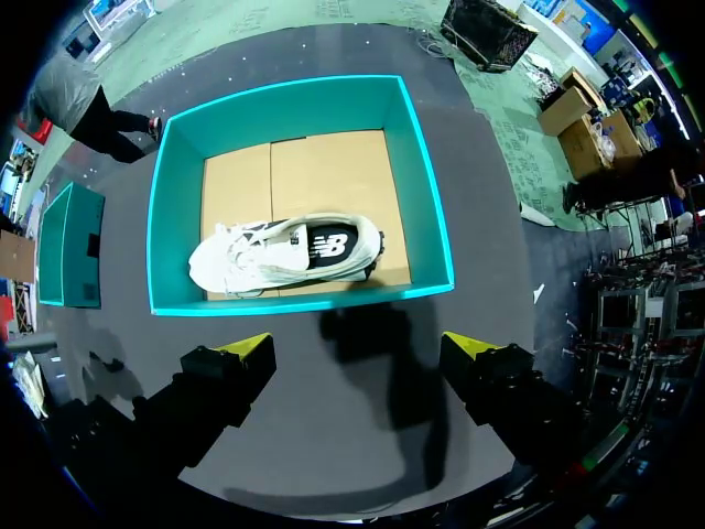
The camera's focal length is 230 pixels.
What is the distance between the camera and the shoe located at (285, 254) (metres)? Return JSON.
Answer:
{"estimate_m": 0.269}
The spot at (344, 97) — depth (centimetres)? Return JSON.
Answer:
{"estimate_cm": 29.7}
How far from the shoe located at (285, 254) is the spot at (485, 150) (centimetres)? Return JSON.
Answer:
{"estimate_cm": 45.2}
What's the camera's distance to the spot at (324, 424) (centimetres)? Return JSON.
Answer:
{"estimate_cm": 32.6}
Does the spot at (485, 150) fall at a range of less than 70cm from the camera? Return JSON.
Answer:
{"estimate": true}
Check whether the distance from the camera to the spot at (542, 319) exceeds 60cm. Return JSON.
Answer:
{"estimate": true}
